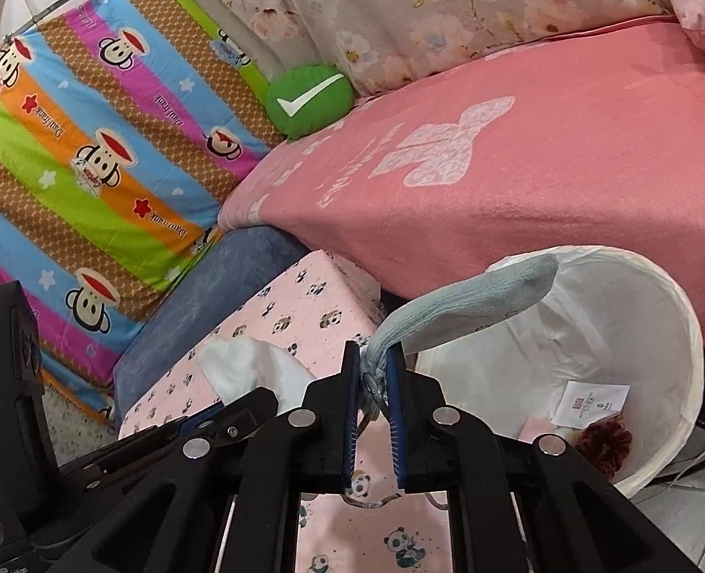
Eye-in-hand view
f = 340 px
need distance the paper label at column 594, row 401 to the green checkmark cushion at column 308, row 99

Approximately 128.1cm.

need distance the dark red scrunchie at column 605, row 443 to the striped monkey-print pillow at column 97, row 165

Approximately 135.1cm.

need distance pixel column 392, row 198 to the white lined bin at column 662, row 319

Approximately 39.2cm.

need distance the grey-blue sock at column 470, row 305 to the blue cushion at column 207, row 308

Approximately 81.5cm.

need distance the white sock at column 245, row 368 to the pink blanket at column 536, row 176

Approximately 35.2cm.

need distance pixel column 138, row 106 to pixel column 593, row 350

Approximately 133.2cm.

